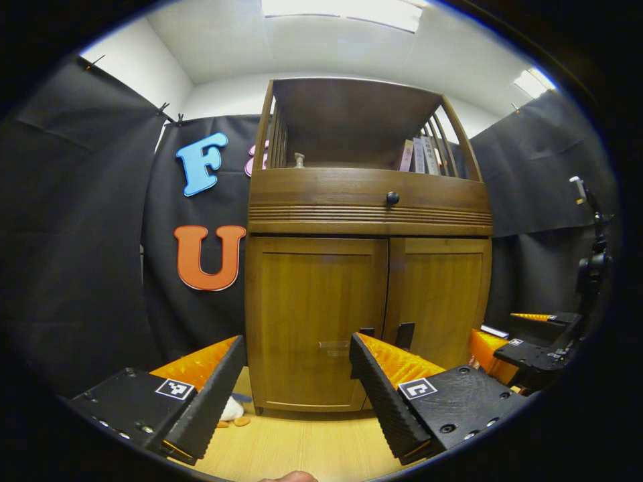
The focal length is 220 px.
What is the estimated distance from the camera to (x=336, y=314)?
0.37 meters

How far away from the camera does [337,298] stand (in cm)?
37.4

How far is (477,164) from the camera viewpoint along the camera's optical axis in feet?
1.40

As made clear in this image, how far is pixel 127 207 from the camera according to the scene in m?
0.52

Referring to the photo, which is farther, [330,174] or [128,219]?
[128,219]

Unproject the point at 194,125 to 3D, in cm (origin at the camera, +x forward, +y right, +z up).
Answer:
(80.9, -63.5, 68.7)

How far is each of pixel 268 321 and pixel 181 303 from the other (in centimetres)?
58.0

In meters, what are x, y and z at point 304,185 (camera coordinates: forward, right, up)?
(0.381, -0.030, 0.116)

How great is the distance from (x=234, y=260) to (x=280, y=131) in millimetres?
550

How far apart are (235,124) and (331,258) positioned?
0.95m

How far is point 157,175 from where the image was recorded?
2.222 feet

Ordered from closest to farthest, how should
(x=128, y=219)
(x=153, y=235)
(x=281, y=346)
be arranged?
(x=281, y=346) < (x=128, y=219) < (x=153, y=235)

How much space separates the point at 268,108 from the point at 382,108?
0.41 meters

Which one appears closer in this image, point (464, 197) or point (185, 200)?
point (464, 197)

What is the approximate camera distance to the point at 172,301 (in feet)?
2.22

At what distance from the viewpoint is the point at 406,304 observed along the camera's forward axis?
1.221 feet

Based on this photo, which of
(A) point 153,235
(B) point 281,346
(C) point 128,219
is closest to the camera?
(B) point 281,346

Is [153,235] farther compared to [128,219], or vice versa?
[153,235]

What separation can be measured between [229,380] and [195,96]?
1801 mm

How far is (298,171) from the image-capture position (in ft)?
1.26

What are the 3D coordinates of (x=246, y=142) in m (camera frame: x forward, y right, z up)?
(0.851, -0.335, 0.523)

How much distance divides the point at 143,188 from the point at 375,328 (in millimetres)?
924

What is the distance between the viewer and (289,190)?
379 millimetres
